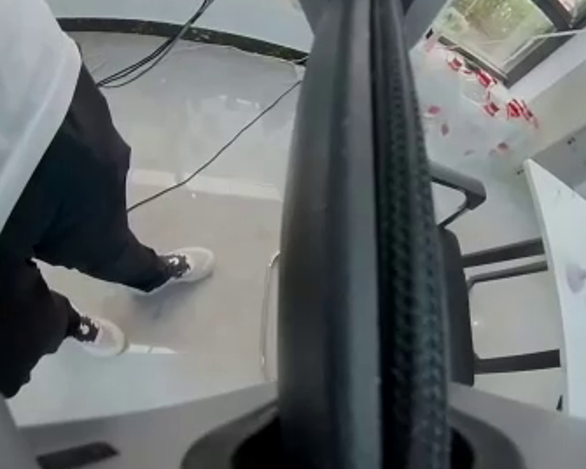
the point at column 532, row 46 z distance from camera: 119.0 centimetres
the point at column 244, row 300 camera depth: 98.7 centimetres
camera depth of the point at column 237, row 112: 124.5 centimetres
